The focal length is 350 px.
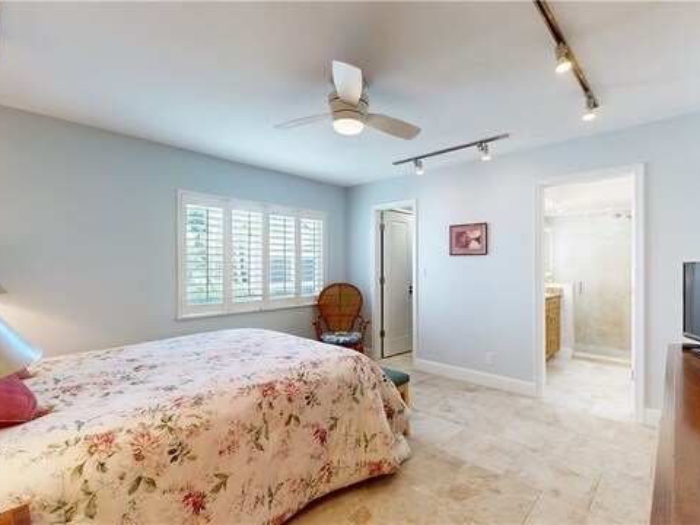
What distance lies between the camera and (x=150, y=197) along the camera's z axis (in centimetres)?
340

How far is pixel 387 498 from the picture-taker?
196 cm

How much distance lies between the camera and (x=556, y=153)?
3.11 meters

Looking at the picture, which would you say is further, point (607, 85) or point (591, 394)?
point (591, 394)

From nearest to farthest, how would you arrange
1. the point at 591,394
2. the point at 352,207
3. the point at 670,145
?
the point at 670,145
the point at 591,394
the point at 352,207

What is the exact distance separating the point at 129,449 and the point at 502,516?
176 centimetres

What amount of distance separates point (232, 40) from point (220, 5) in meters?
0.24

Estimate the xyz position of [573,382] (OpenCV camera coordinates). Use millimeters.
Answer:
(2499, 1336, 3677)

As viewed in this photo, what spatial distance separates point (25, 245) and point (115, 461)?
2.30 metres

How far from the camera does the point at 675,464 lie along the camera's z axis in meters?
0.80

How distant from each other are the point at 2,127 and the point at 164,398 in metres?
2.53

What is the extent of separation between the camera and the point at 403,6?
1521 mm

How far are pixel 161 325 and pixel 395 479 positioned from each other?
2517mm

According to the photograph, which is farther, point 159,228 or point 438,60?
point 159,228

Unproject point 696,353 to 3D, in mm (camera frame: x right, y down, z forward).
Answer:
(1975, 519, 1820)

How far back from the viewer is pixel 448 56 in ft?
6.09

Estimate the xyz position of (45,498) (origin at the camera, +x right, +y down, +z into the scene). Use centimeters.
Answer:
(-94, 74, 119)

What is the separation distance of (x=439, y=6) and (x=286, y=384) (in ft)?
6.30

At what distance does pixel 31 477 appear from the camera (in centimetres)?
120

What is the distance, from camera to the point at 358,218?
16.3 feet

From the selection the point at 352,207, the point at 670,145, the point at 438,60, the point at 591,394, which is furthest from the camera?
the point at 352,207

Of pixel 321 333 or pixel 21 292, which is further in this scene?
pixel 321 333

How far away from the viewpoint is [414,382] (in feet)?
12.6
